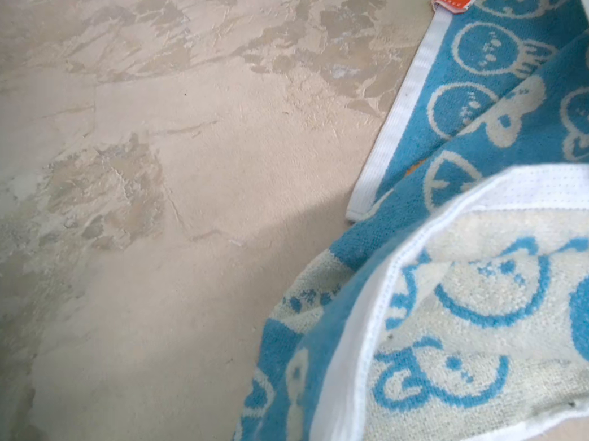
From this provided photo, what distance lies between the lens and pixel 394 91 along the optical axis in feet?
0.832

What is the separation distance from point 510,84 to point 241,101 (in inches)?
7.17

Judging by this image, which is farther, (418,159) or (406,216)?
(418,159)

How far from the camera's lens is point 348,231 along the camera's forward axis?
193 mm

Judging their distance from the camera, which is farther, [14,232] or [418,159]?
[14,232]

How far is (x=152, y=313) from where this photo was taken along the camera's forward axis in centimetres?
20.9

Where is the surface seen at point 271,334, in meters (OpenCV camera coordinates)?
(-0.010, 0.050, 0.180)

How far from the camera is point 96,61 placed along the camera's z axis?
30.8 centimetres

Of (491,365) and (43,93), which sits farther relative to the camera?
(43,93)

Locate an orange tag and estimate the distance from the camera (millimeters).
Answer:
(452, 0), 269 millimeters

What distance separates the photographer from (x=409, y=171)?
0.222 m

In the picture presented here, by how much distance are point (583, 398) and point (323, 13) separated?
28.7 cm

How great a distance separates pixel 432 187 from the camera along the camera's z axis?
0.628 ft

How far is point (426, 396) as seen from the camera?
0.168m

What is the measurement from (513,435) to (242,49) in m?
0.282

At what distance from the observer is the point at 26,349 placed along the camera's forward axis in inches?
8.27

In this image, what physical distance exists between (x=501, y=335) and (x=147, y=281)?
7.04 inches

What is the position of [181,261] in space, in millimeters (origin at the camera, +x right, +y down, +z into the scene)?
(-63, 21, 220)
